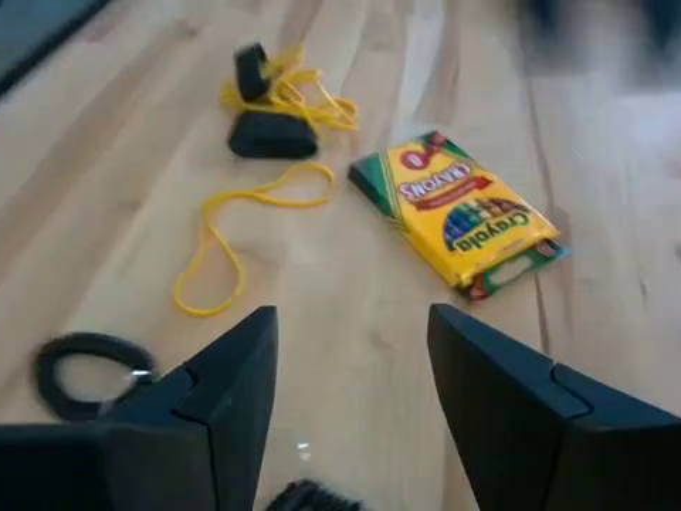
Q1. Tell me which of the point at <9, 236> and the point at <349, 46> sits nearer to the lens.
A1. point at <9, 236>

Q2. How far back from the lens is the point at <514, 284> (mm)? Number only.
A2. 243

Q3. How far away from the viewer does the point at <416, 46> sit (mm)? Number only.
A3. 395

Q4. In three-dimensional space, how far apart are the point at <416, 46> and the point at <514, 284> (mm)? Number only.
A4. 247

